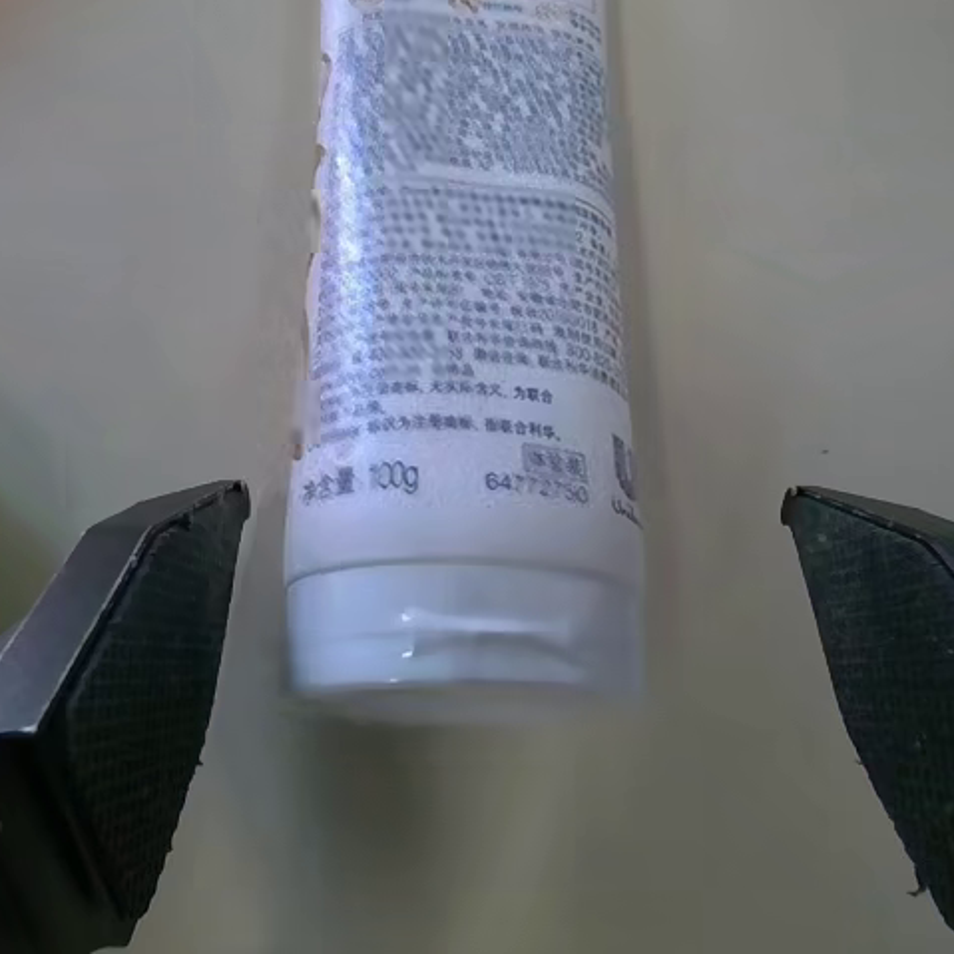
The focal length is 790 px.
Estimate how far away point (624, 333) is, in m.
0.129
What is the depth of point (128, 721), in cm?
6.5
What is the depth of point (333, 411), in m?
0.095
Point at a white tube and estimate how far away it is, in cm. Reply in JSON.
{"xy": [463, 560], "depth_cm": 8.4}
